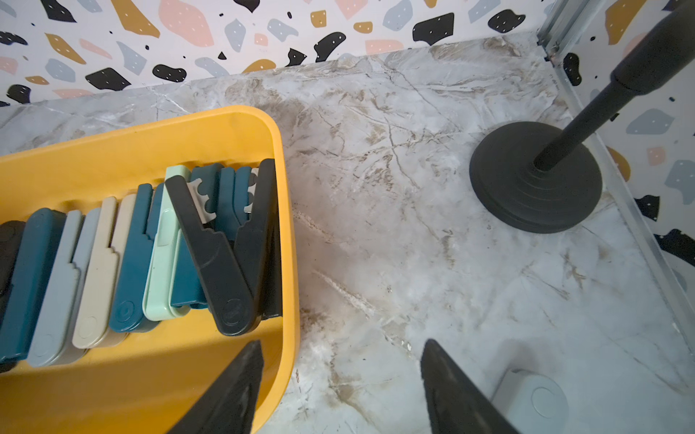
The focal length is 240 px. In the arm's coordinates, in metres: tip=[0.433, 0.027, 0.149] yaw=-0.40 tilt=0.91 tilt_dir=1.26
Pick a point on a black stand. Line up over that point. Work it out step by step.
Black stand: at (536, 183)
Going straight down, the gripper lands at: (361, 346)
Error right in the picture ~ 0.171 m
Error up in the picture ~ 0.131 m
Picture right, in the arm's axes = (cos(yaw), sin(yaw)) = (cos(-0.40), sin(-0.40)) = (0.921, -0.389)
Picture up, in the arm's axes = (-sin(yaw), cos(yaw)) = (0.389, 0.921)
Move = error right * picture right + error up * picture up = 0.171 * (0.921, -0.389) + 0.131 * (0.389, 0.921) = (0.208, 0.054) m
New position = tip + move = (0.433, 0.027) + (0.208, 0.054) = (0.641, 0.081) m
Distance to move = sqrt(0.208**2 + 0.054**2) = 0.215 m
Lined up before the move (within 0.02 m)? 0.215 >= 0.02, so no
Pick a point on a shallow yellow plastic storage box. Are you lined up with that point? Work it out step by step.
Shallow yellow plastic storage box: at (131, 387)
Going straight down, the gripper lands at: (361, 346)
Error right in the picture ~ -0.207 m
Error up in the picture ~ -0.033 m
Picture right, in the arm's axes = (cos(yaw), sin(yaw)) = (cos(-0.40), sin(-0.40)) = (0.921, -0.389)
Picture up, in the arm's axes = (-sin(yaw), cos(yaw)) = (0.389, 0.921)
Move = error right * picture right + error up * picture up = -0.207 * (0.921, -0.389) + (-0.033) * (0.389, 0.921) = (-0.203, 0.050) m
New position = tip + move = (0.433, 0.027) + (-0.203, 0.050) = (0.230, 0.077) m
Distance to move = sqrt((-0.203)**2 + 0.050**2) = 0.209 m
Lined up (within 0.02 m)? 0.209 >= 0.02, so no
